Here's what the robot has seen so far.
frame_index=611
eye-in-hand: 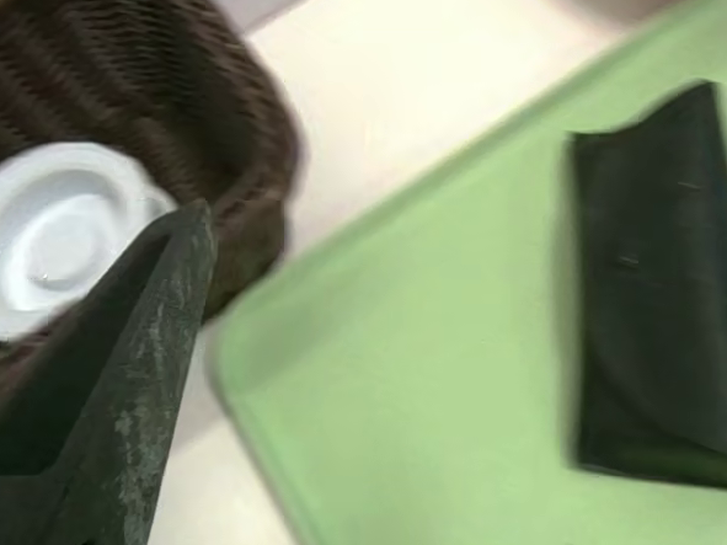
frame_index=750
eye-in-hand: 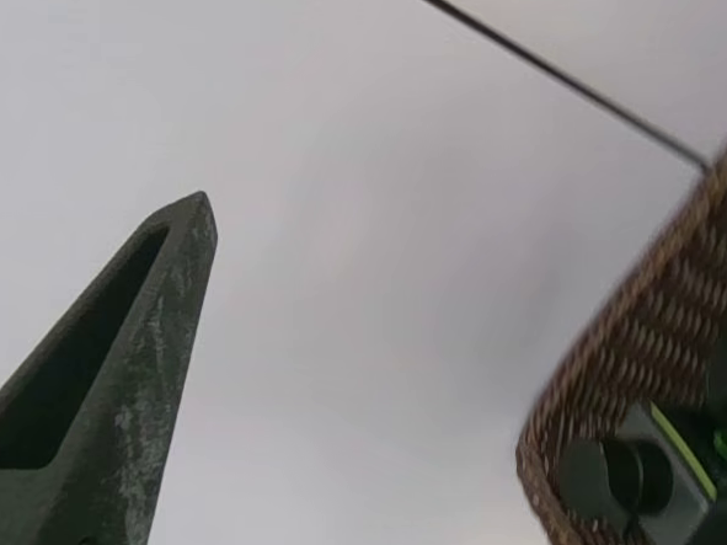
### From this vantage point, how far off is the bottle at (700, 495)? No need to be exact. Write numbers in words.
three hundred seven millimetres

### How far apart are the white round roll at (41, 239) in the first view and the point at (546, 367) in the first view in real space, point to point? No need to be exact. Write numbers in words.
two hundred fifty millimetres

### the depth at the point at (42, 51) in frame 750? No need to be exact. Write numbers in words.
two hundred eighty-one millimetres

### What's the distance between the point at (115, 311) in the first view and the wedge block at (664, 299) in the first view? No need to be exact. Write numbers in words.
two hundred fifty-four millimetres

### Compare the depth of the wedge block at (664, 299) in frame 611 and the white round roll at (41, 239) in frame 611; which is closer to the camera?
the wedge block

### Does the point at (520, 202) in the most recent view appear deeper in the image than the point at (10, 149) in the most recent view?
yes

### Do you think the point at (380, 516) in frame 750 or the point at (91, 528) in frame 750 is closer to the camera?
the point at (91, 528) in frame 750

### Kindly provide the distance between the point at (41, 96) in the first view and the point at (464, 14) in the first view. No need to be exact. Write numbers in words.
two hundred thirty-four millimetres

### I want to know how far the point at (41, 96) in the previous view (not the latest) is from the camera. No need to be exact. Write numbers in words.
four hundred twenty-six millimetres

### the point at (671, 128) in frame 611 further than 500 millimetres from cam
no

